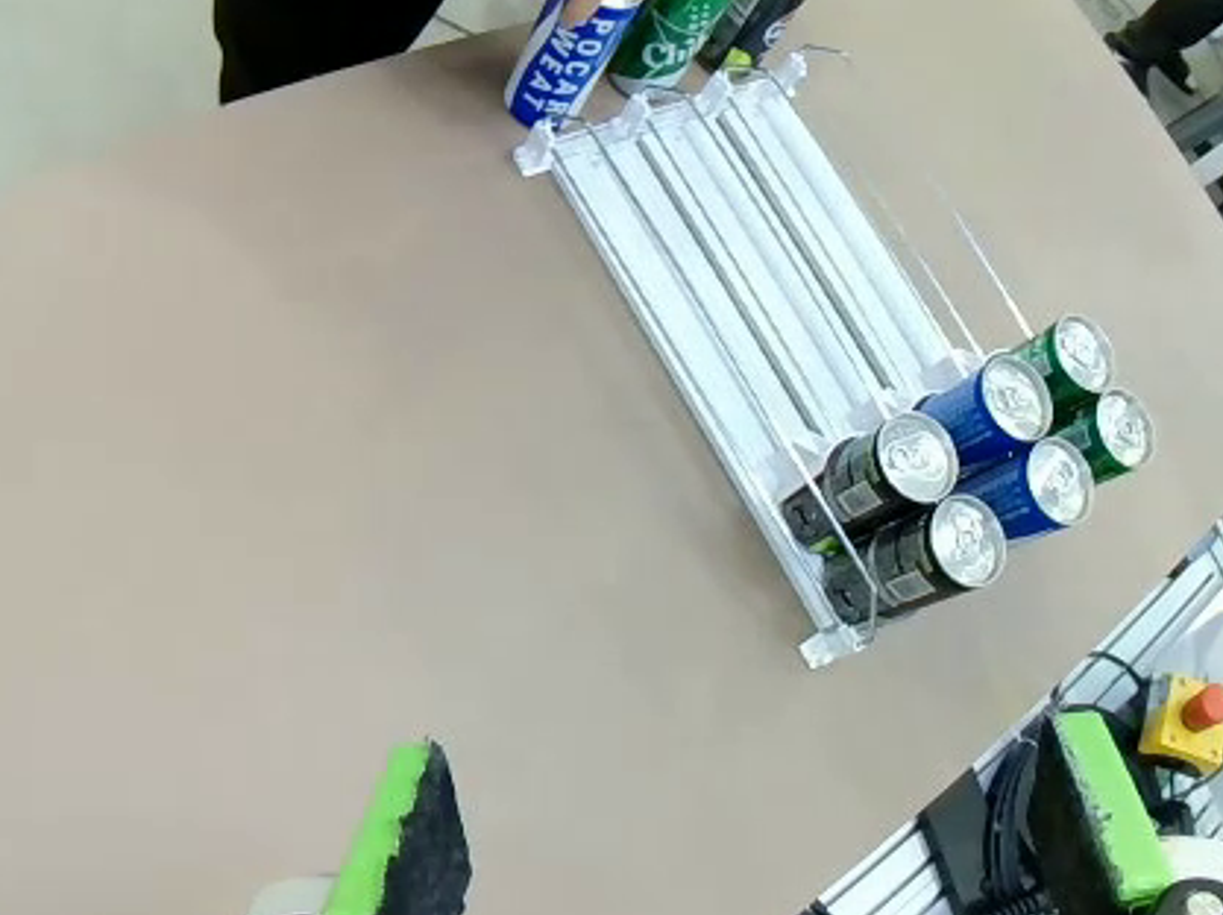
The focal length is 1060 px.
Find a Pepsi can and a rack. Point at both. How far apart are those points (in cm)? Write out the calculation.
Pepsi can: at (1036, 494), depth ≈ 56.9 cm
Rack: at (796, 318), depth ≈ 70.9 cm
Difference across the image ≈ 16.5 cm
Depth difference = 70.9 - 56.9 = 14.0 cm
Total distance = sqrt(difference across the image^2 + depth difference^2) = sqrt(16.5^2 + 14.0^2) = 21.6 cm
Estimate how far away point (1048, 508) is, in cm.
56.8
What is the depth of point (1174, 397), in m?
0.866
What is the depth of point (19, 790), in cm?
44.0
